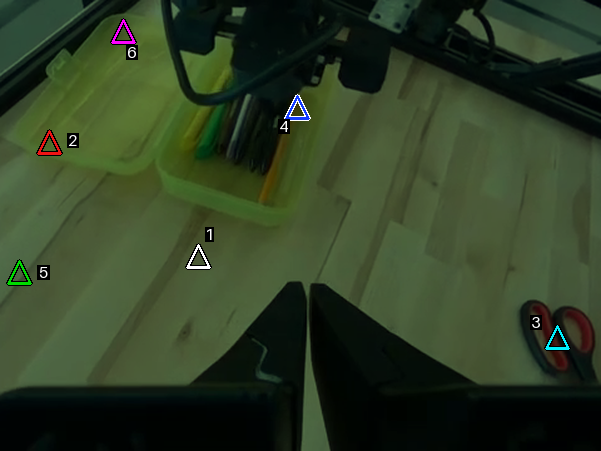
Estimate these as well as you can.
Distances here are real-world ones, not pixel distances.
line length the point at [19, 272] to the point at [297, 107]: 0.333 meters.
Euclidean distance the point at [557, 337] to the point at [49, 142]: 0.532 meters.
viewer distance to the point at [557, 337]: 0.401 meters.
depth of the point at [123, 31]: 0.479 meters.
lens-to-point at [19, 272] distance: 0.321 meters.
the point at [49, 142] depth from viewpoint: 0.387 meters.
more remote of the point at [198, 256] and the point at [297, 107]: The point at [297, 107].
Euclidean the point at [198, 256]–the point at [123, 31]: 0.313 meters.
